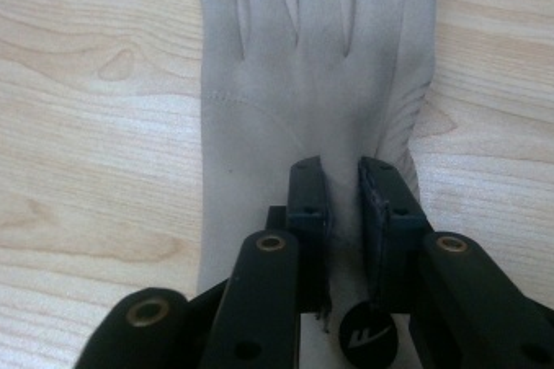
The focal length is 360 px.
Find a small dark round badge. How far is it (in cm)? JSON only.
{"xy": [370, 342], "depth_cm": 8.2}
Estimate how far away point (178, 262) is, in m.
0.111
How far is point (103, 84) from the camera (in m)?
0.131
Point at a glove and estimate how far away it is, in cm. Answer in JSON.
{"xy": [319, 48], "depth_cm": 11.6}
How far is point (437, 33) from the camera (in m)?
0.131
